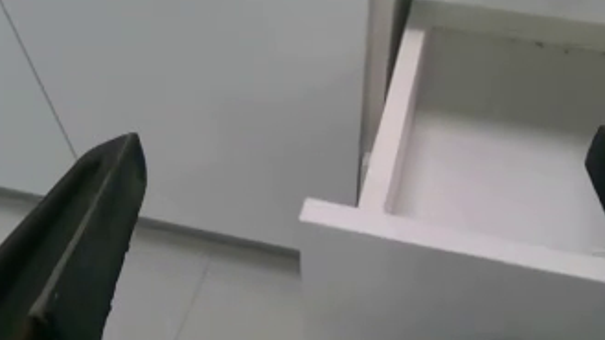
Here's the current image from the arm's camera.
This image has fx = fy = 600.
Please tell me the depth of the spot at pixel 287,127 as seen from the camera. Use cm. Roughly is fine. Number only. 68
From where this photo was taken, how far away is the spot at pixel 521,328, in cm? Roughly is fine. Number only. 39
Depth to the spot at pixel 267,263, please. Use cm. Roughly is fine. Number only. 98
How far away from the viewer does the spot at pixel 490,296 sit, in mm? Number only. 376
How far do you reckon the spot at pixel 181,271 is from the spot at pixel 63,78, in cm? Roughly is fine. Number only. 39
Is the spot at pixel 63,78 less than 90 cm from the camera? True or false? True.
